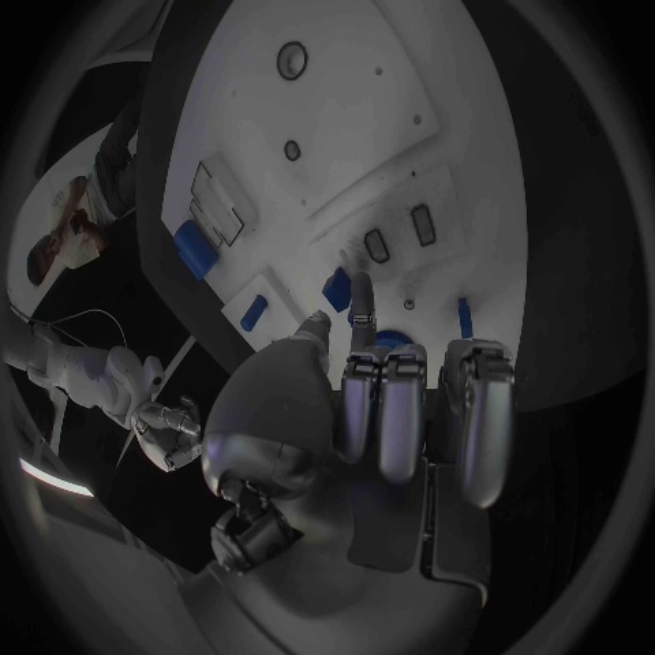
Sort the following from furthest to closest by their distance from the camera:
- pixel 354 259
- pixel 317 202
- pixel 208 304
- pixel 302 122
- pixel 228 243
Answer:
pixel 208 304
pixel 228 243
pixel 354 259
pixel 317 202
pixel 302 122

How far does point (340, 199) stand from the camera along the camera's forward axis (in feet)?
0.425

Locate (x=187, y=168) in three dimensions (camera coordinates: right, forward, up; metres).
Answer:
(-0.165, 0.147, 0.148)

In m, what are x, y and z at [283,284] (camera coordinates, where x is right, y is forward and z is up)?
(-0.055, 0.211, 0.041)

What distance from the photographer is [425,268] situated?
0.136 meters

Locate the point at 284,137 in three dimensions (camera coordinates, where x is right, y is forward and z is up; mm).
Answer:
(-33, 104, 109)

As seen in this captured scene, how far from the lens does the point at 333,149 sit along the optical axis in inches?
3.96

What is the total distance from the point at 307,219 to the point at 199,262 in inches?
6.11

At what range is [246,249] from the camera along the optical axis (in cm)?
19.8

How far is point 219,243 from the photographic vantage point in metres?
0.187

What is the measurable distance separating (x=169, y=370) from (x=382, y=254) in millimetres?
1346

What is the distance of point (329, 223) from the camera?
145 millimetres

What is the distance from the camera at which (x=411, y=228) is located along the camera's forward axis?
0.115 metres

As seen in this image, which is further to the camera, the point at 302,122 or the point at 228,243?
the point at 228,243

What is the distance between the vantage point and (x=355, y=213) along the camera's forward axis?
12.6 cm

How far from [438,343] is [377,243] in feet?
0.359

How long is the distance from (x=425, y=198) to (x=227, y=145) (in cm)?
16.9

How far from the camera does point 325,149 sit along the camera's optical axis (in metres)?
0.102

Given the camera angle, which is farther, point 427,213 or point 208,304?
point 208,304

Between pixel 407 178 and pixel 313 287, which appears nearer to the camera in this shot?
pixel 407 178

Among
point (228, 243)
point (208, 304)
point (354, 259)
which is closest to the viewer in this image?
point (354, 259)

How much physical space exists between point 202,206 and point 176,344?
4.106ft

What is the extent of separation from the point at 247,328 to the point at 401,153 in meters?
0.196
